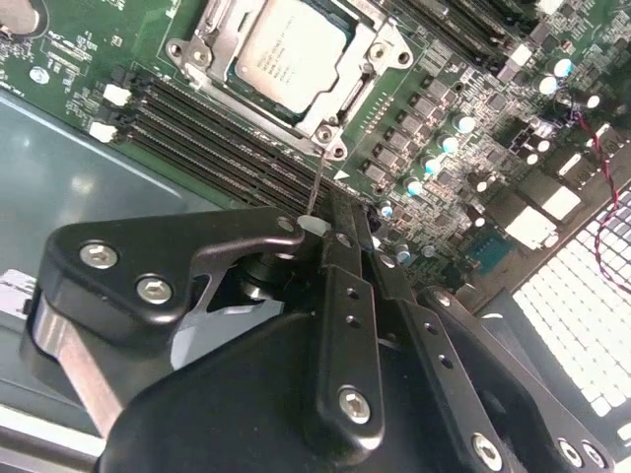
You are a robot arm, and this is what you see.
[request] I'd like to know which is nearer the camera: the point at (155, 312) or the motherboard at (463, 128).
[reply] the point at (155, 312)
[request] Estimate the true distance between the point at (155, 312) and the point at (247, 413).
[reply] 2 centimetres
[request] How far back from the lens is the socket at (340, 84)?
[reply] 19 centimetres
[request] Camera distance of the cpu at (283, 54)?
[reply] 18 centimetres
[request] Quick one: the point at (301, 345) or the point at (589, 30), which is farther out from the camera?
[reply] the point at (589, 30)
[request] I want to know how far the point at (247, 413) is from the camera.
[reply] 6 centimetres
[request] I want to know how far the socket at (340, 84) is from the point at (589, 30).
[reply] 12 centimetres
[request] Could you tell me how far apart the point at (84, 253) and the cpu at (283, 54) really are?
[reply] 15 centimetres
